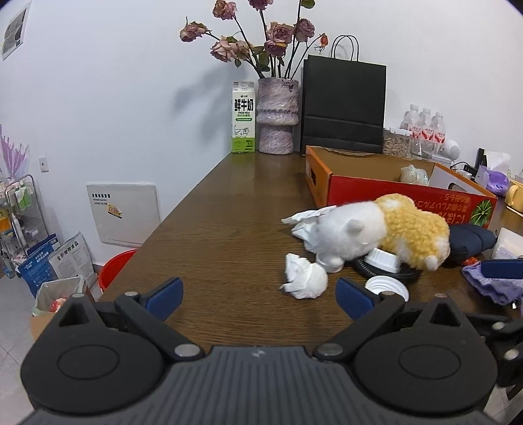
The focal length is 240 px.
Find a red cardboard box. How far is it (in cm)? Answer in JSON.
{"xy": [359, 189], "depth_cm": 28.7}
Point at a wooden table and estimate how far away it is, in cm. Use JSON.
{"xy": [229, 235], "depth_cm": 30.0}
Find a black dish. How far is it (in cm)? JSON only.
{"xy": [386, 271], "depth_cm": 20.9}
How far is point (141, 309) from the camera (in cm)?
7.9
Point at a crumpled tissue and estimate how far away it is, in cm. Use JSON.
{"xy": [306, 278], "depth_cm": 19.8}
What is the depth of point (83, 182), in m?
1.00
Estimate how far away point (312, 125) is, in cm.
69.4
